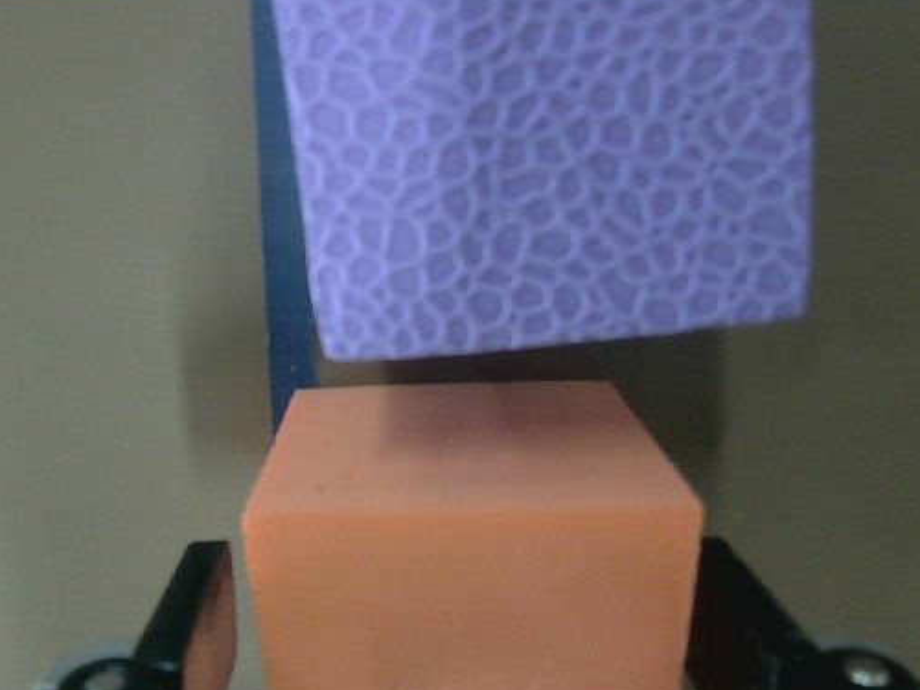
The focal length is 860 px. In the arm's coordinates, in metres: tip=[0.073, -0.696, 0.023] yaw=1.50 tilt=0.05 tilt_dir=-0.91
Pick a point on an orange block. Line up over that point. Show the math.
Orange block: pixel (475, 551)
Spot straight below the gripper: (456, 568)
Error right in the image ≈ 0.002 m
Error up in the image ≈ 0.023 m
Image right, in the arm's axes = (cos(yaw), sin(yaw)) = (cos(1.50), sin(1.50)) = (0.071, 0.997)
Image up, in the arm's axes = (-sin(yaw), cos(yaw)) = (-0.997, 0.071)
Move = error right × image right + error up × image up = 0.002 × (0.071, 0.997) + 0.023 × (-0.997, 0.071) = (-0.023, 0.004) m
New position = tip + move = (0.073, -0.696) + (-0.023, 0.004) = (0.050, -0.692) m
Distance to move = √((-0.023)² + 0.004²) = 0.023 m
Already lined up (within 0.02 m)? 0.023 ≥ 0.02, so no
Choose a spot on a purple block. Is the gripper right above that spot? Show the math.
Purple block: pixel (552, 115)
Spot straight below the gripper: (456, 568)
Error right in the image ≈ 0.010 m
Error up in the image ≈ 0.079 m
Image right, in the arm's axes = (cos(yaw), sin(yaw)) = (cos(1.50), sin(1.50)) = (0.071, 0.997)
Image up, in the arm's axes = (-sin(yaw), cos(yaw)) = (-0.997, 0.071)
Move = error right × image right + error up × image up = 0.010 × (0.071, 0.997) + 0.079 × (-0.997, 0.071) = (-0.078, 0.016) m
New position = tip + move = (0.073, -0.696) + (-0.078, 0.016) = (-0.005, -0.680) m
Distance to move = √((-0.078)² + 0.016²) = 0.080 m
Lined up (within 0.02 m)? 0.080 ≥ 0.02, so no
